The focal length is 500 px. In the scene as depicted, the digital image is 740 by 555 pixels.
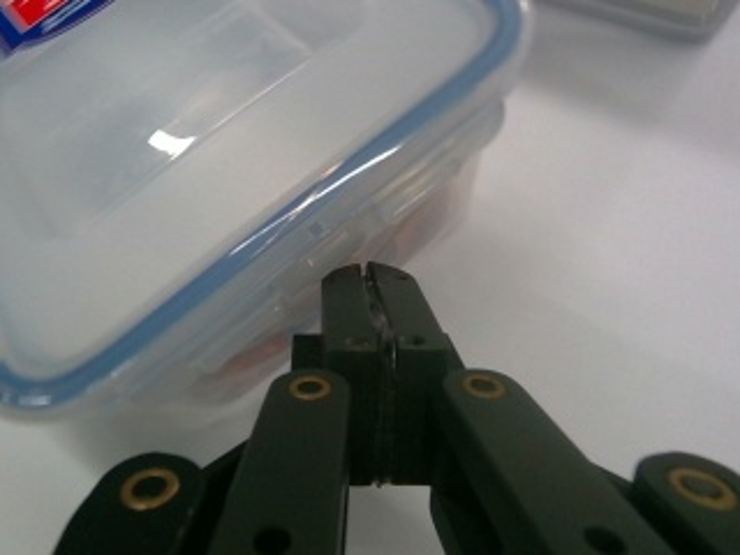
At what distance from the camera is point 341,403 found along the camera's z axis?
0.226 feet

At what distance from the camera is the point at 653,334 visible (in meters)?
0.141

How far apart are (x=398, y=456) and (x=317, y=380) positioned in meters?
0.019

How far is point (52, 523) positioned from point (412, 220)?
0.138 m

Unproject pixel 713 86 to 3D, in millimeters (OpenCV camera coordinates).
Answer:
(107, -60, 168)

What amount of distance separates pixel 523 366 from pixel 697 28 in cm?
12.4

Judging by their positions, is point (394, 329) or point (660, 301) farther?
point (660, 301)

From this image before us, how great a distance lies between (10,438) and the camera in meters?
0.145

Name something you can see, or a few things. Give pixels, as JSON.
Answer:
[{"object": "latch", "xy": [341, 237]}]

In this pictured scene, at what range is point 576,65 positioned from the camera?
17.7 cm

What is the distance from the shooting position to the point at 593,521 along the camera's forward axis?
0.050 metres

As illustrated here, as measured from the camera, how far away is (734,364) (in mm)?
136

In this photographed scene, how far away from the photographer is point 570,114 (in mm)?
170

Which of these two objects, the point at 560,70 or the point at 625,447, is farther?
the point at 560,70

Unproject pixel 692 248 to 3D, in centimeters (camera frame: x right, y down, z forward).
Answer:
(8.9, -0.8, 14.9)

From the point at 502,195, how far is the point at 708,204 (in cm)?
5.6

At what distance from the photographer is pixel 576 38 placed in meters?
0.181

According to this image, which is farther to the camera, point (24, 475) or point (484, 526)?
point (24, 475)
